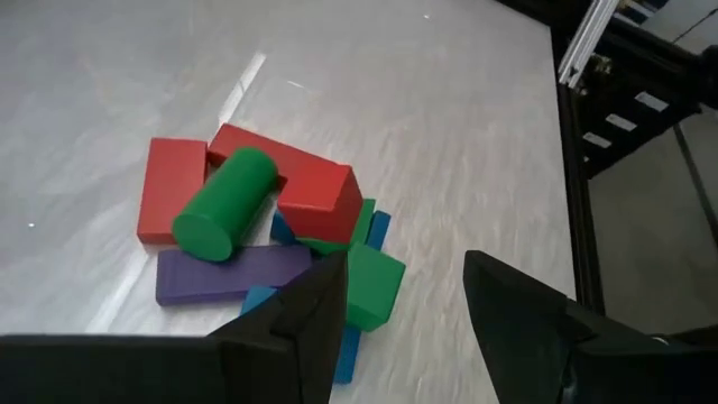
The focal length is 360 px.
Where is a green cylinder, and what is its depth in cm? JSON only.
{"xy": [224, 202], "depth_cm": 17.3}
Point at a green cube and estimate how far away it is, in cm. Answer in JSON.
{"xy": [376, 285], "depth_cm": 17.0}
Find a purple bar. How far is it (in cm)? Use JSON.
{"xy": [230, 275], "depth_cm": 17.9}
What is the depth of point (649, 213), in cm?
161.5
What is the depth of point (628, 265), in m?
1.418
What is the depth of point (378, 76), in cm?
31.2
